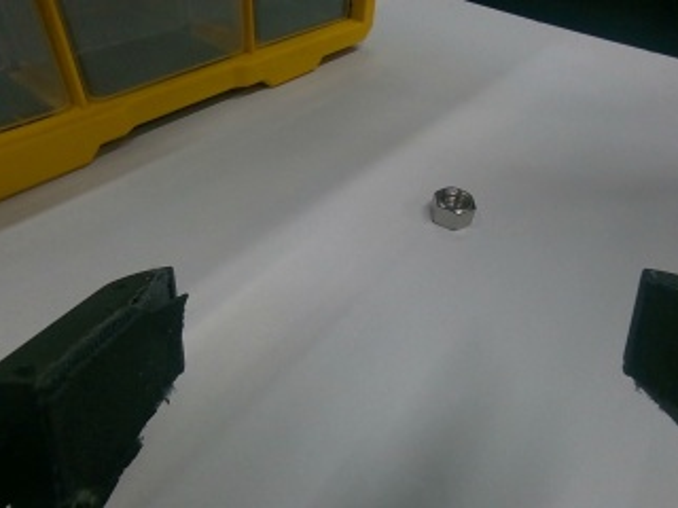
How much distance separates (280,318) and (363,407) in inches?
2.03

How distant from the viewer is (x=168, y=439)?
0.513ft

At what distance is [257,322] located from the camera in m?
0.19

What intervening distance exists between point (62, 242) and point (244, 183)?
0.09 m

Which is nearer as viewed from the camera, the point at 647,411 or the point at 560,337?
the point at 647,411

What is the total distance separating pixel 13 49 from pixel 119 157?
0.220 feet

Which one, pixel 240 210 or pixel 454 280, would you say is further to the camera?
pixel 240 210

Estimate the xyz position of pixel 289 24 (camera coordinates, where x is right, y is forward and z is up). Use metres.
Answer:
(-0.037, 0.343, 0.171)

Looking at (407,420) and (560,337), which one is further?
(560,337)

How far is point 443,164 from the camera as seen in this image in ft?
0.94

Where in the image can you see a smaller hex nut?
(452, 204)

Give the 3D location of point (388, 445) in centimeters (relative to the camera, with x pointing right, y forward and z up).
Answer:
(1.8, 15.9, -6.7)

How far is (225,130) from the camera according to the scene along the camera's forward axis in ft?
0.97

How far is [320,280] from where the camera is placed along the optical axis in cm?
21.1

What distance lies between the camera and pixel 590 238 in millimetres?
246

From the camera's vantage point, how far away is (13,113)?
23.2 cm

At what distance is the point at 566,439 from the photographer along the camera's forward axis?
164 mm

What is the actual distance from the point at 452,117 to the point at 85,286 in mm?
257
